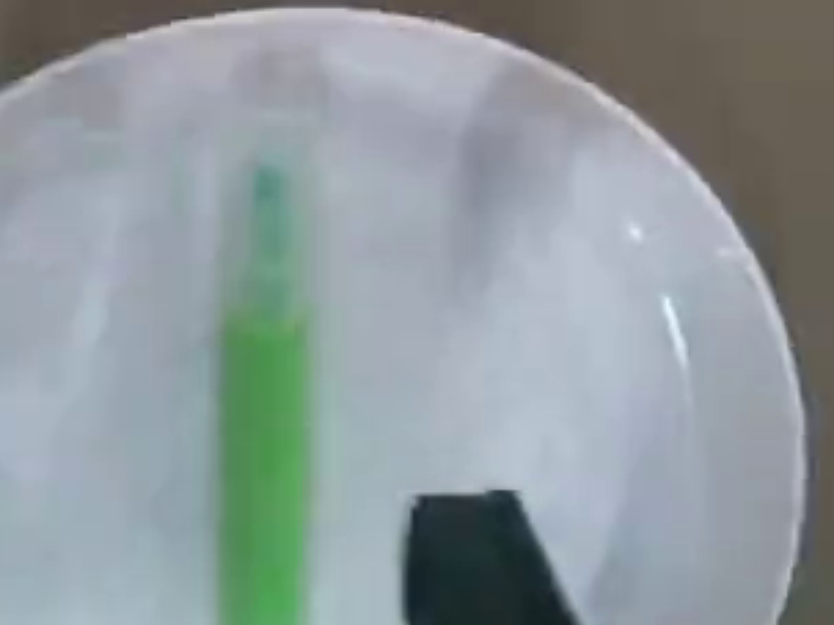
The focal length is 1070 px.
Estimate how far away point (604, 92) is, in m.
0.188
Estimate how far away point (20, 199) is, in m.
0.169
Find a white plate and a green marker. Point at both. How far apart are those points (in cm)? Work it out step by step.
White plate: at (549, 320), depth: about 18.7 cm
Green marker: at (268, 370), depth: about 18.3 cm
Offset across the image: about 5.0 cm
Depth offset = 18.7 - 18.3 = 0.4 cm
Distance = sqrt(offset across the image^2 + depth offset^2) = sqrt(5.0^2 + 0.4^2) = 5.0 cm
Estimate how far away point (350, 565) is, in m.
0.192
